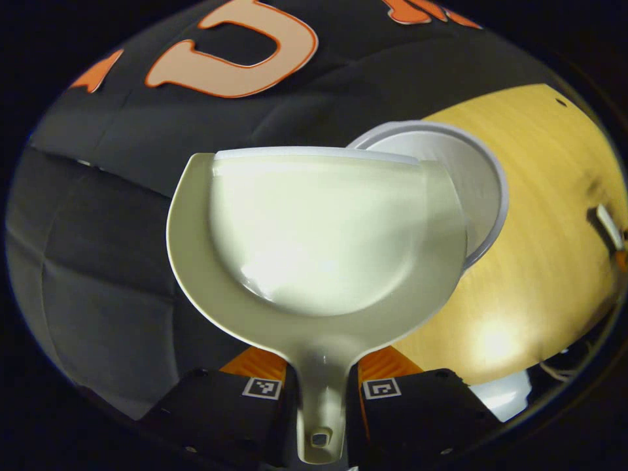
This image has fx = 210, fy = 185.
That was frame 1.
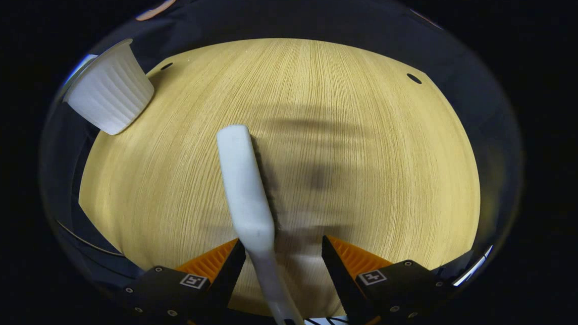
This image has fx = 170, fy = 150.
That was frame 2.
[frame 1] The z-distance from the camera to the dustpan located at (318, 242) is 14.9 centimeters.
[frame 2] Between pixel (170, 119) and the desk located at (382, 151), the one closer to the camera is the desk located at (382, 151).
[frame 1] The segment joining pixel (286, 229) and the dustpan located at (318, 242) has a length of 2.5 centimeters.
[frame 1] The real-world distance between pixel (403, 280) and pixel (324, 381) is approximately 9.6 centimeters.
